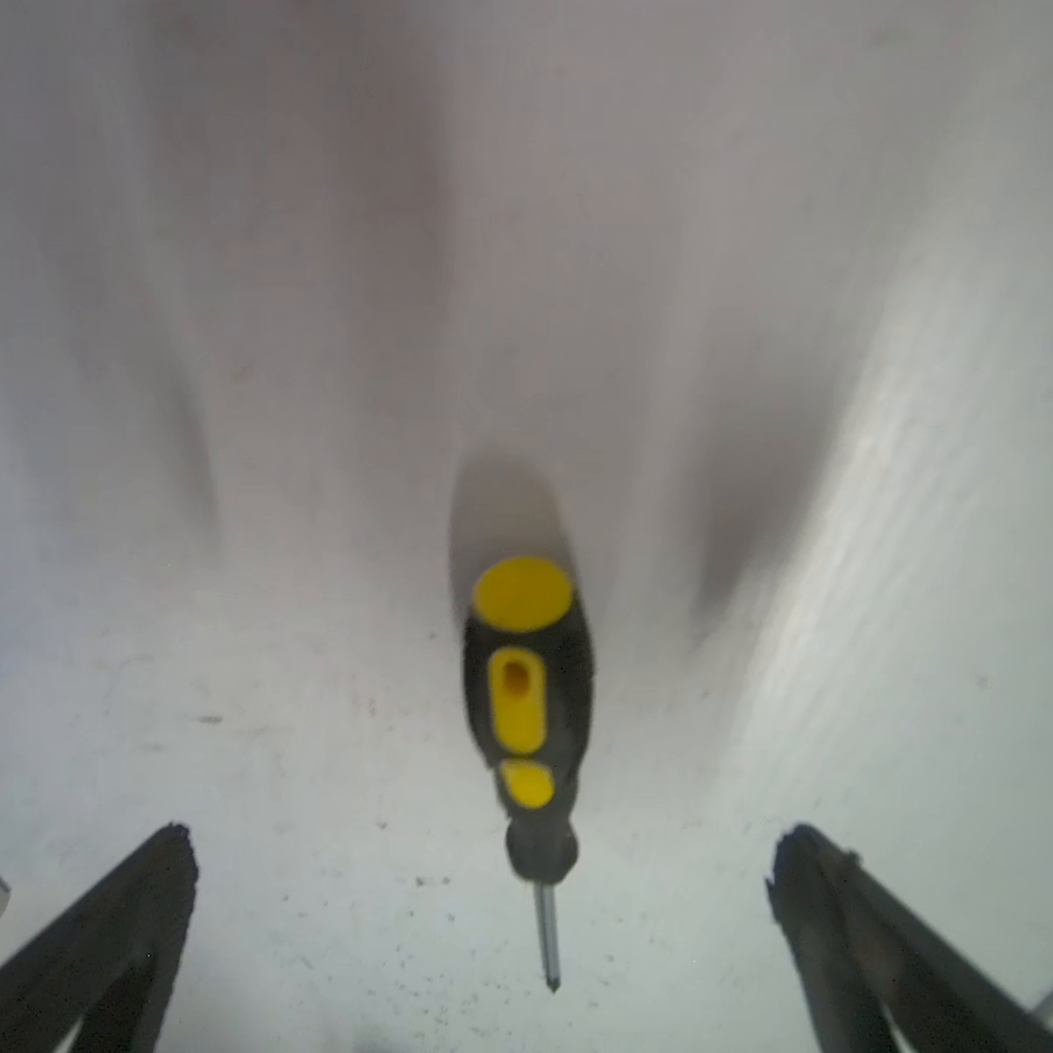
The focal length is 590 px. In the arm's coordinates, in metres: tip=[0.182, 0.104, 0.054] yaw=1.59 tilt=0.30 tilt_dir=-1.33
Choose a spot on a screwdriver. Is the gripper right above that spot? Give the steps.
Screwdriver: at (529, 667)
Going straight down, the gripper lands at: (513, 740)
Offset right in the image ≈ 0.002 m
Offset up in the image ≈ 0.017 m
Image right, in the arm's axes = (cos(yaw), sin(yaw)) = (cos(1.59), sin(1.59)) = (-0.019, 1.000)
Image up, in the arm's axes = (-sin(yaw), cos(yaw)) = (-1.000, -0.019)
Move = offset right × image right + offset up × image up = 0.002 × (-0.019, 1.000) + 0.017 × (-1.000, -0.019) = (-0.017, 0.002) m
Target = tip + move = (0.182, 0.104) + (-0.017, 0.002) = (0.165, 0.106) m
Length of the move = √((-0.017)² + 0.002²) = 0.017 m
Lined up (within 0.02 m)? 0.017 < 0.02, so yes
